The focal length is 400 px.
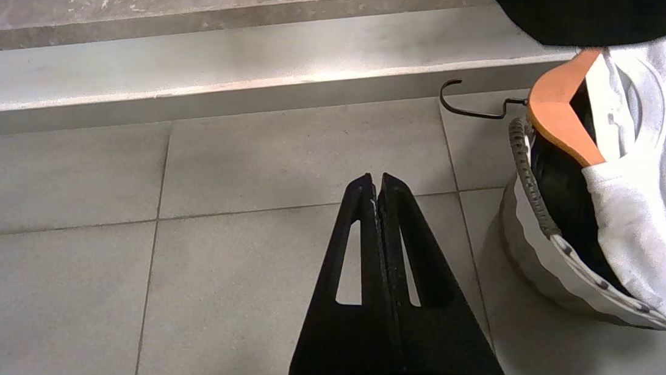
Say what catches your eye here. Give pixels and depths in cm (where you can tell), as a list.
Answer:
- round laundry basket [536,248]
- wooden hanger [560,113]
- low stone step [194,69]: 77.6 cm
- tiled floor [194,284]: 71.3 cm
- white printed T-shirt [651,223]: 38.9 cm

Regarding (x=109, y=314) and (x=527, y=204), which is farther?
(x=109, y=314)

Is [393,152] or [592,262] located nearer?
[592,262]

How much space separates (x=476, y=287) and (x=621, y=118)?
34.8 cm

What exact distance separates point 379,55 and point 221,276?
1.678ft

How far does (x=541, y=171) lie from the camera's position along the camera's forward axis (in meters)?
0.454

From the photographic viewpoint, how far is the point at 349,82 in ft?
2.706

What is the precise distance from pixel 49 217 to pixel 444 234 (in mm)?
770

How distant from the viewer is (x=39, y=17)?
2.142 feet

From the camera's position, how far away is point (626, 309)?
36.0cm

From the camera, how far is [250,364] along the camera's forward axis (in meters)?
0.647

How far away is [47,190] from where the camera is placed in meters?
0.822

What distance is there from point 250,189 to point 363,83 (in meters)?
0.316

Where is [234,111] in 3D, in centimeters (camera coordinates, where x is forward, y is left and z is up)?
(87.4, 21.2, 16.4)

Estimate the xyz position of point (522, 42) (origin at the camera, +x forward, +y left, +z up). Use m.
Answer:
(0.772, -0.370, 0.281)

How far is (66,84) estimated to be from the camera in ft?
2.576

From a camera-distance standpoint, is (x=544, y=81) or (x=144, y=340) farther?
(x=144, y=340)

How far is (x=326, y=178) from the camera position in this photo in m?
0.799
